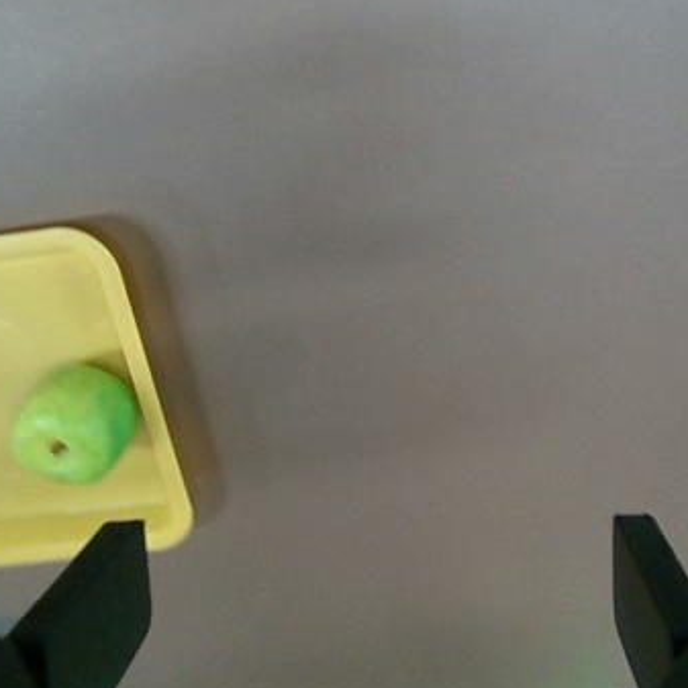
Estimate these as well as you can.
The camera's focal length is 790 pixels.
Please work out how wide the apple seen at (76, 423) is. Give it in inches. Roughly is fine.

3 inches

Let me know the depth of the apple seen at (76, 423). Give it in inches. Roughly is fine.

21 inches

